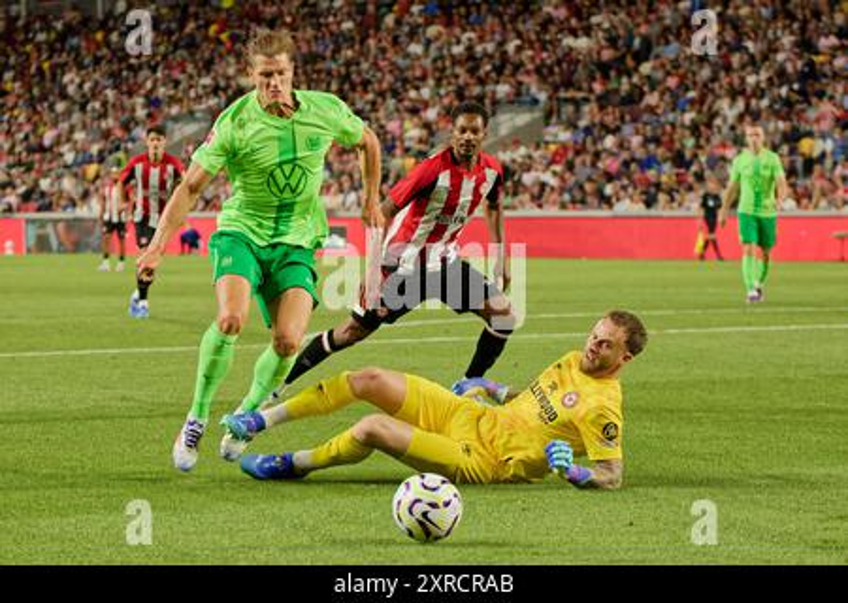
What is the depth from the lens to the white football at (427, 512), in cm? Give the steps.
Edges: (391, 508), (463, 508)
Actual size across the line of sight ≈ 28.8 cm
Size in the image = 463 − 391 = 72 px
Focal length ≈ 1700 px
Distance from the camera = focal length × actual size ÷ size in the image = 1700 × 28.8 ÷ 72 = 680.0 cm
